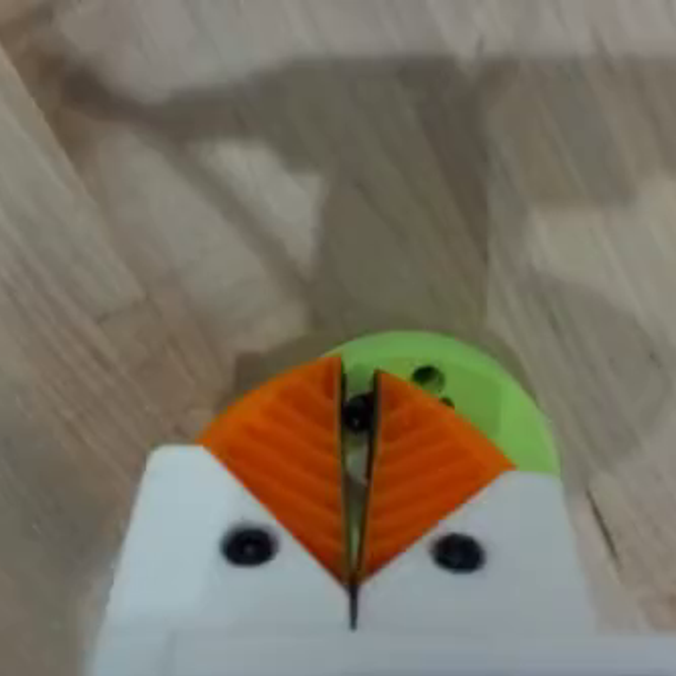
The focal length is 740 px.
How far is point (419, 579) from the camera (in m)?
0.130
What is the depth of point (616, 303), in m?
0.223
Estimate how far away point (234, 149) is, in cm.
21.1
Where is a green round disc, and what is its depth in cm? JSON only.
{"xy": [490, 396], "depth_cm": 20.3}
